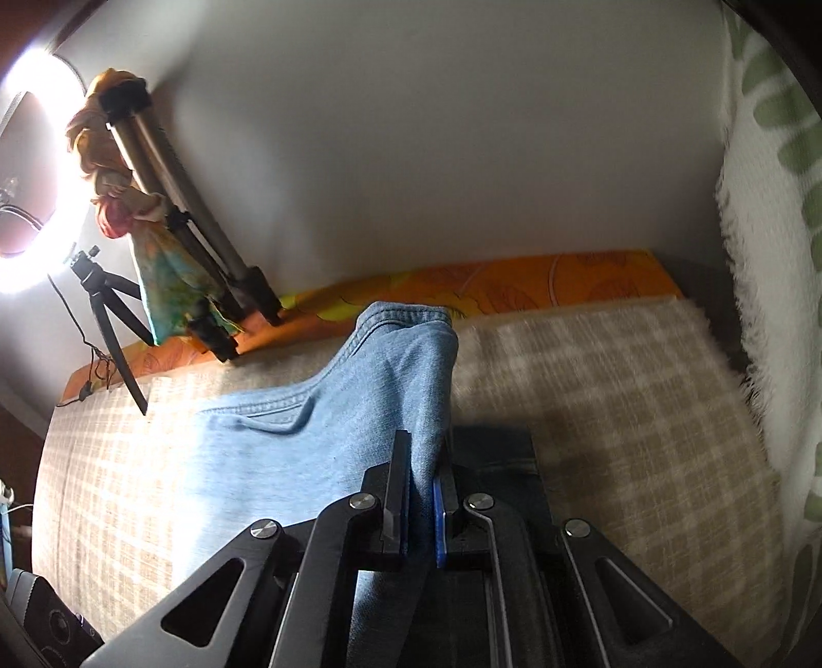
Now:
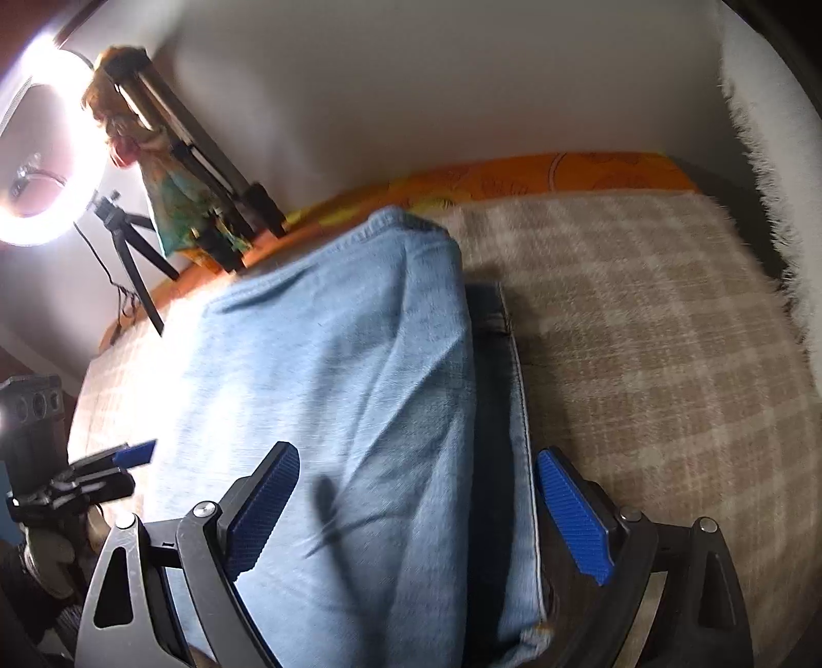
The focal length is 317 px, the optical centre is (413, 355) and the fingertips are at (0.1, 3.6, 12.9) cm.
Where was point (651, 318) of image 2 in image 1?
[640, 436]
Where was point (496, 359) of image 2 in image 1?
[530, 497]
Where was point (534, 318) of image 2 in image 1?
[548, 448]
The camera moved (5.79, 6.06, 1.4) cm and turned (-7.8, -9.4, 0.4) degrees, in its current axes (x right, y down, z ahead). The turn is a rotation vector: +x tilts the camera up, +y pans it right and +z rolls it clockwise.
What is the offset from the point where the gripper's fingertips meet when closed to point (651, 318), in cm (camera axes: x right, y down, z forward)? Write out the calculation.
In image 1: (640, 436)
Lens distortion: too large to triangulate
Depth ~ 15.6 cm
Right of the camera ~ 14.9 cm
Down from the camera ~ -2.3 cm
Offset = (right, down, depth) - fingertips = (14.9, -2.3, 15.6) - (0.1, 3.6, 12.9) = (14.8, -5.9, 2.7) cm
If I closed now, would that point be between the fingertips? no
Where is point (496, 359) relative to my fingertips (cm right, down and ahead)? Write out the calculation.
In image 1: (530, 497)
Lens distortion: too large to triangulate
Depth ~ 14.8 cm
Right of the camera = (x - centre x) * depth / focal length = (496 - 413) * 14.8 / 317 = 3.9 cm
Down from the camera = (y - centre y) * depth / focal length = (359 - 355) * 14.8 / 317 = 0.2 cm
Offset = (right, down, depth) - fingertips = (3.9, 0.2, 14.8) - (0.1, 3.6, 12.9) = (3.8, -3.4, 1.9) cm
If I closed now, would that point be between the fingertips? no
